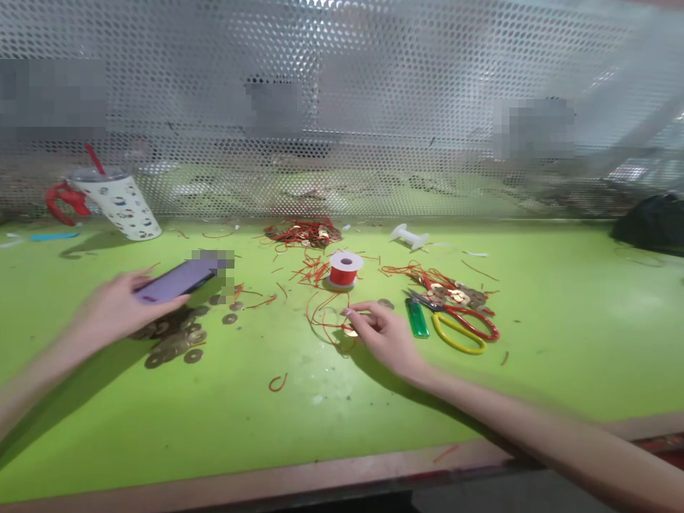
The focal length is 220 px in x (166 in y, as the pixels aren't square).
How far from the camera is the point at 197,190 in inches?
26.15

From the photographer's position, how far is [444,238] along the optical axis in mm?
637

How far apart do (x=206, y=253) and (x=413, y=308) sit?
373mm

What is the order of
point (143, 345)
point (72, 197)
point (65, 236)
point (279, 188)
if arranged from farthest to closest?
point (279, 188) > point (65, 236) > point (72, 197) > point (143, 345)

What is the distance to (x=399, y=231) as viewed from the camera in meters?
0.58

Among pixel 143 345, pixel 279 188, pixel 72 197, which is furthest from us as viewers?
pixel 279 188

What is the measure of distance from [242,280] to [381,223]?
17.60 inches

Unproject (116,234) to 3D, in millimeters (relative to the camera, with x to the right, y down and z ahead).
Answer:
(-530, -68, 486)

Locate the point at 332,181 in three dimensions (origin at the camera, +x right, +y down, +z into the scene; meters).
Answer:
(-0.038, -0.379, 0.847)

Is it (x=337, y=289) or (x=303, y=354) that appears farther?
(x=337, y=289)

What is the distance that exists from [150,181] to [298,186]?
484 millimetres

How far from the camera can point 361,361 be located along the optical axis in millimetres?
298

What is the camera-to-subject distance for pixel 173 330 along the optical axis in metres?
0.31

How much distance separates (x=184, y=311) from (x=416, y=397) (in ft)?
1.19

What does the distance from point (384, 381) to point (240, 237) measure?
1.538ft

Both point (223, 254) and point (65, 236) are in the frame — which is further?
point (65, 236)

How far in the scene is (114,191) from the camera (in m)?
0.38

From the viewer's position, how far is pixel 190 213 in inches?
23.01

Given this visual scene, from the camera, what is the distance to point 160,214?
22.19 inches

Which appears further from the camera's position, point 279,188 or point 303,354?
point 279,188

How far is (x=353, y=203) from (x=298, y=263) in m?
0.52

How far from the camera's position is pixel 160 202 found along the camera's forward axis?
1.992ft

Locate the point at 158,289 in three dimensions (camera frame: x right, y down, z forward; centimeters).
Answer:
(-27.5, 6.5, 31.6)
